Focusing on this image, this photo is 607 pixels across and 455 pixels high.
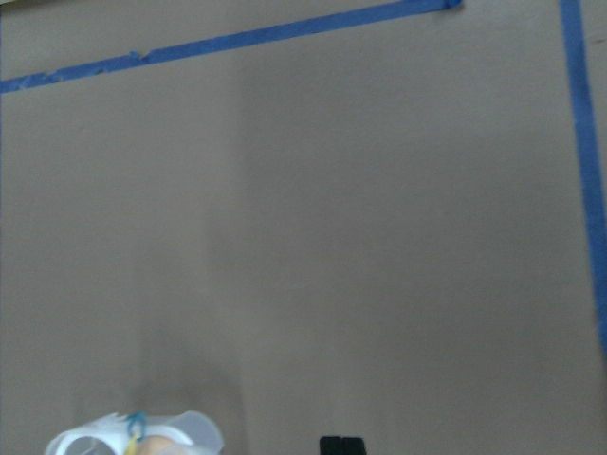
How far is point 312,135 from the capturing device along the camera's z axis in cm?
26.8

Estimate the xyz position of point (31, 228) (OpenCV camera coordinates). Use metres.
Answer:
(-0.198, 0.002, 0.318)

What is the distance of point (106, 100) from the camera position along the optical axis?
308mm

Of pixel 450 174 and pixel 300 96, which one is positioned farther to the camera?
pixel 300 96

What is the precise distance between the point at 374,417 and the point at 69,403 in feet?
0.680

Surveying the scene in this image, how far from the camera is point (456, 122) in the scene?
0.247 meters

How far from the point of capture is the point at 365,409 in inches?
9.83

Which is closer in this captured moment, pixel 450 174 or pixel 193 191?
pixel 450 174

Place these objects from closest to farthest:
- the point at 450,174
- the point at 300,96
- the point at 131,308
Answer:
the point at 450,174, the point at 300,96, the point at 131,308

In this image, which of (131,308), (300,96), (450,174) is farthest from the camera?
(131,308)

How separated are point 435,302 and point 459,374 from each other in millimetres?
40

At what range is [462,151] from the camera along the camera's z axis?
0.806ft

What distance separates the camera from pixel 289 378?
0.859ft

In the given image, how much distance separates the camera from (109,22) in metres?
0.312

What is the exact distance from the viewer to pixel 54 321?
1.008ft

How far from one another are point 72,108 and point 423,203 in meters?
0.254

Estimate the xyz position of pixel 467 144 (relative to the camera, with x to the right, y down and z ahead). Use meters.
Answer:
(0.091, -0.046, 0.245)

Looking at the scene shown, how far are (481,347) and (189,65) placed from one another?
0.251 m

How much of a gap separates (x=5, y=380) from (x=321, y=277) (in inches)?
9.72

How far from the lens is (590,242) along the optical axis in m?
0.227

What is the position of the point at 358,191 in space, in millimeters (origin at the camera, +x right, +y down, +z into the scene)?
(32, -20, 259)

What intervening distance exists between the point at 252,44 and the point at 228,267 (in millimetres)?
144

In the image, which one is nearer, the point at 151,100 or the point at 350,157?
the point at 350,157
